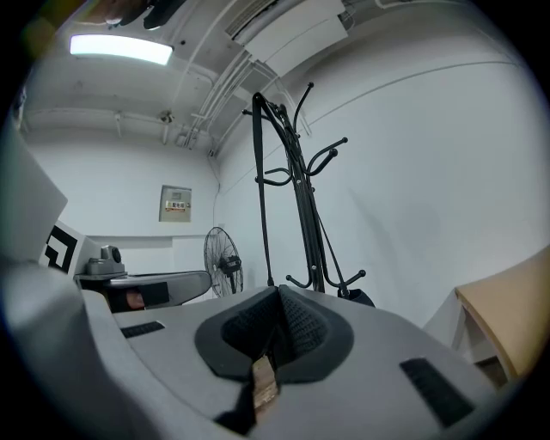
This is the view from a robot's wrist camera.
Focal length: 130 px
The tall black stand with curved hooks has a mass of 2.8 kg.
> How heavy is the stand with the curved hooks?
It has a mass of 2.8 kg.
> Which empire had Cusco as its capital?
The Inca Empire
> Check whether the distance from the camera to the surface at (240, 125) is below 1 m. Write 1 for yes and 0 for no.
0
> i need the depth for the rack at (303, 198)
0.36 m
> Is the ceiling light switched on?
Yes, it's lit.
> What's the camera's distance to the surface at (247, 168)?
1.67 m
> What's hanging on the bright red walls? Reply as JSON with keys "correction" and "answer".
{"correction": "the walls are white, not red", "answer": "a small rectangular panel on the left wall"}
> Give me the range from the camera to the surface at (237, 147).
1.89 m
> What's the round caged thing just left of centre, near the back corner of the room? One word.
Fan
